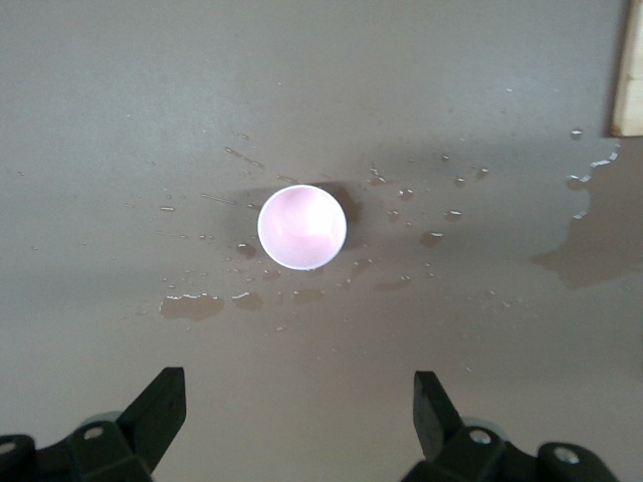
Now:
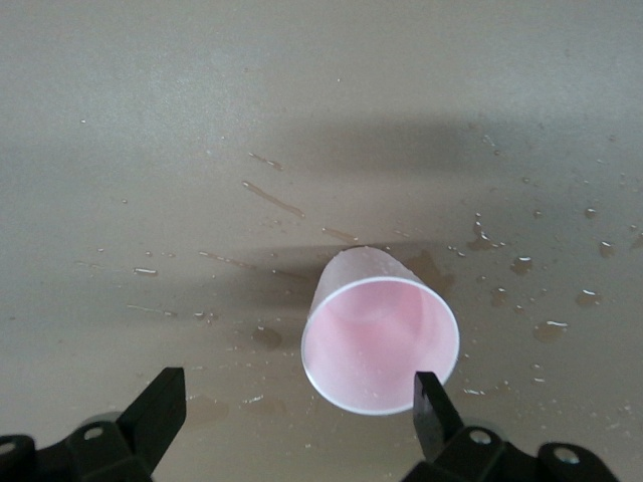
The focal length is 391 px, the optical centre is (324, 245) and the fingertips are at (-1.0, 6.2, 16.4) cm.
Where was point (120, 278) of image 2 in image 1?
[151, 214]
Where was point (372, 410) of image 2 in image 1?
[302, 268]
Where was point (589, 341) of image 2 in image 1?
[459, 246]
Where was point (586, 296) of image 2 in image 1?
[452, 215]
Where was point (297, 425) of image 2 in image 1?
[270, 313]
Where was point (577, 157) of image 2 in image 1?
[431, 123]
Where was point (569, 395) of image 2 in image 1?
[451, 284]
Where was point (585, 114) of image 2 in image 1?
[433, 96]
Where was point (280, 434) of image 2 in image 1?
[259, 320]
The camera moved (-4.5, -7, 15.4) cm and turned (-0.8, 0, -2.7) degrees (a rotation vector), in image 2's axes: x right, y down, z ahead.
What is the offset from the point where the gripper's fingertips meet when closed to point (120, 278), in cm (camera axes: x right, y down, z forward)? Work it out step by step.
In image 1: (151, 214)
Lens distortion: small
With the camera's turn undone = (151, 214) rotated by (0.8, 0, 2.7) degrees = (153, 200)
Parallax in y = 200 − 278 = -78 px
Pixels from centre = 200 − 245 = -45 px
Depth = (focal length × move down − pixels from centre × move ahead) / parallax = (391 × (-7) − (-45) × 15.4) / (-78) = (-2737 − (-693)) / (-78) = -2044 / (-78) = 26.2 cm
Right of the camera ≈ -13.8 cm
Down from the camera ≈ 2.3 cm
From the fingertips = (right, down, depth) − fingertips = (-13.8, 2.3, 26.2) − (-1.0, 6.2, 16.4) = (-12.8, -3.9, 9.8) cm
Would the fingertips close on that exact spot? no
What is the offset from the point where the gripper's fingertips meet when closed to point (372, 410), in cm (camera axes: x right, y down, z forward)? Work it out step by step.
In image 1: (302, 268)
Lens distortion: small
With the camera's turn undone = (302, 268) rotated by (0.8, 0, 2.7) degrees = (301, 261)
Parallax in y = 261 − 410 = -149 px
Pixels from centre = 261 − 245 = 16 px
Depth = (focal length × move down − pixels from centre × move ahead) / parallax = (391 × (-7) − 16 × 15.4) / (-149) = (-2737 − 246.4) / (-149) = -2983.4 / (-149) = 20.0 cm
Right of the camera = (x − centre x) × depth / focal length = (372 − 324) × 20.0 / 391 = 2.5 cm
Down from the camera = (y − centre y) × depth / focal length = (410 − 245) × 20.0 / 391 = 8.4 cm
From the fingertips = (right, down, depth) − fingertips = (2.5, 8.4, 20.0) − (-1.0, 6.2, 16.4) = (3.5, 2.2, 3.6) cm
Would the fingertips close on that exact spot? no
